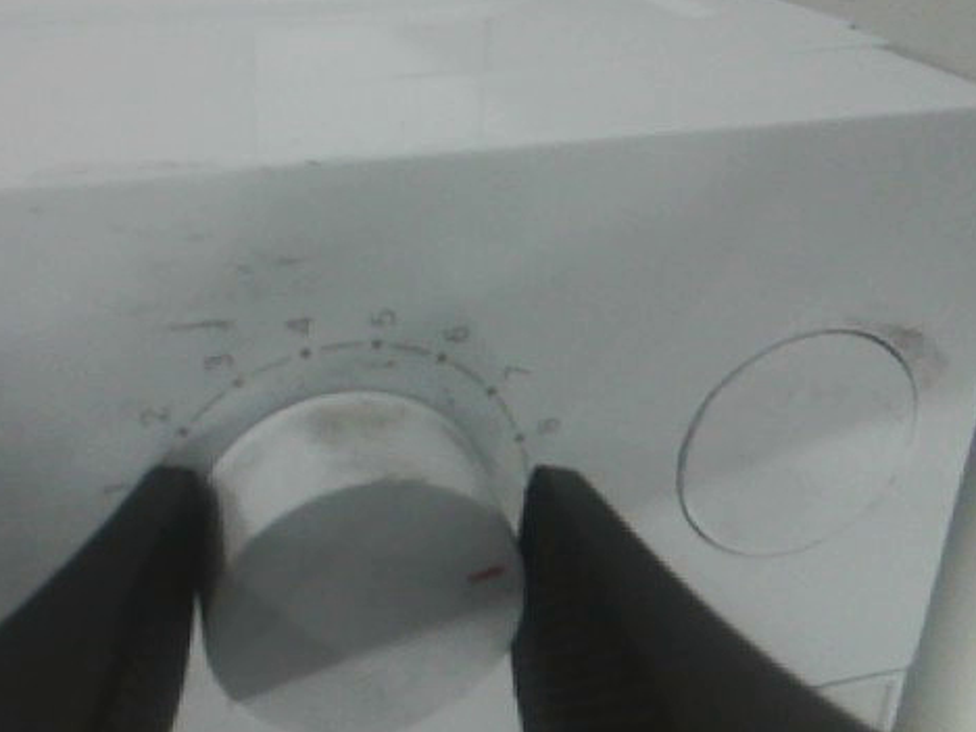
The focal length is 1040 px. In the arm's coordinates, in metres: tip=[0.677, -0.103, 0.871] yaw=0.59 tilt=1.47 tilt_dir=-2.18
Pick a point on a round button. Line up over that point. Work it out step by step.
Round button: pixel (797, 445)
Spot straight below the gripper: (357, 556)
Gap right in the image ~ -0.011 m (as if seen from straight overhead; perspective puts the point's pixel right of the landing spot)
Gap up in the image ~ 0.000 m
Image right, in the arm's axes = (cos(yaw), sin(yaw)) = (cos(0.59), sin(0.59)) = (0.831, 0.556)
Image up, in the arm's axes = (-sin(yaw), cos(yaw)) = (-0.556, 0.831)
Move = gap right * image right + gap up * image up = -0.011 * (0.831, 0.556) + 0.000 * (-0.556, 0.831) = (-0.009, -0.006) m
Goal = tip + move = (0.677, -0.103) + (-0.009, -0.006) = (0.668, -0.109) m
Distance to move = sqrt((-0.009)**2 + (-0.006)**2) = 0.011 m
Lined up to begin with (within 0.02 m)? 0.011 < 0.02, so yes
